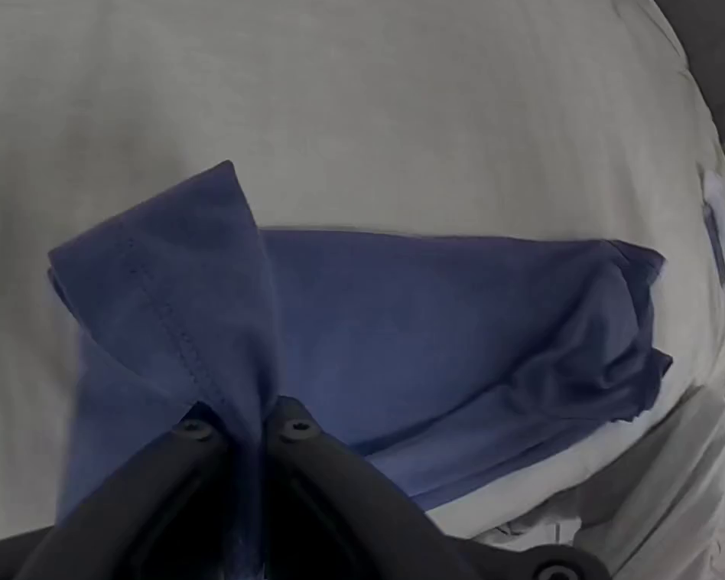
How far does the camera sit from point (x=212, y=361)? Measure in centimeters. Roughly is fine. 11
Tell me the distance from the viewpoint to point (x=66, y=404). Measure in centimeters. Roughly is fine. 18
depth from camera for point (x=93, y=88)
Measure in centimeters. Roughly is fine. 20
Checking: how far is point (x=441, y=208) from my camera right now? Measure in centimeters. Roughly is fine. 32
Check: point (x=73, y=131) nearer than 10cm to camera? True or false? false
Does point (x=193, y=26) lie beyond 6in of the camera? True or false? true
